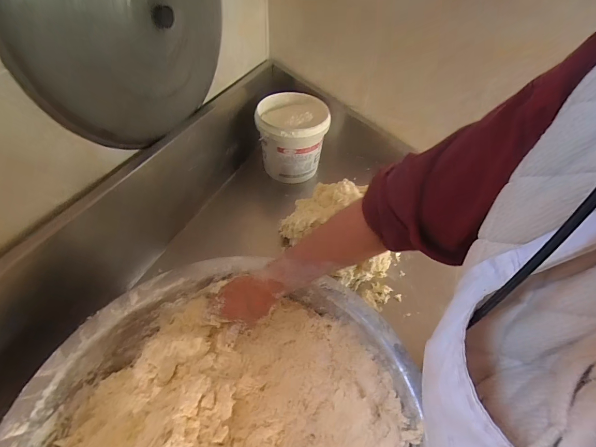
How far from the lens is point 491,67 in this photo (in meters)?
0.834

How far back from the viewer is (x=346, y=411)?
43.7cm

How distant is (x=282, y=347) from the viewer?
521mm

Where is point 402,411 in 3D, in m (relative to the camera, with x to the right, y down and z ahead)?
(0.153, 0.273, 0.439)

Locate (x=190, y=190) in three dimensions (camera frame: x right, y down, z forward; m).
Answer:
(-0.309, -0.095, 0.861)

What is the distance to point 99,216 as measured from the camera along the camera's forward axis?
77.4 cm

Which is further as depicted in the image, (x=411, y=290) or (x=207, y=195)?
(x=207, y=195)

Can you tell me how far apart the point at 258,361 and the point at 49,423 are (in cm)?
29.2

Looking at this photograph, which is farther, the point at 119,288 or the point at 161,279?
the point at 119,288

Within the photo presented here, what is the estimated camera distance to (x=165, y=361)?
0.444m

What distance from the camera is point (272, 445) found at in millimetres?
412

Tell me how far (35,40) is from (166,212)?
513 millimetres

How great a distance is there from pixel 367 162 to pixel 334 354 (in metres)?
0.770

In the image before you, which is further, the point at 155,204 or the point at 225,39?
the point at 225,39

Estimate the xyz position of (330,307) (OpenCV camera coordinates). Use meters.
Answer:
(0.059, 0.150, 0.539)

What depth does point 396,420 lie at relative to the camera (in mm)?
430

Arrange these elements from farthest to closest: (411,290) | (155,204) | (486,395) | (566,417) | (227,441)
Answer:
1. (155,204)
2. (411,290)
3. (227,441)
4. (486,395)
5. (566,417)

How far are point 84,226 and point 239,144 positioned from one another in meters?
0.460

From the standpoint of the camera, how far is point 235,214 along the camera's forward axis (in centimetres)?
95.1

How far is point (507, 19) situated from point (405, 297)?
708 millimetres

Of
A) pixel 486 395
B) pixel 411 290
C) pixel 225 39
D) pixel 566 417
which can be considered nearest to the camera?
pixel 566 417

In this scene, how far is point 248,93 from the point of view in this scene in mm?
1009

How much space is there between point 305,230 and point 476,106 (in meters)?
0.715
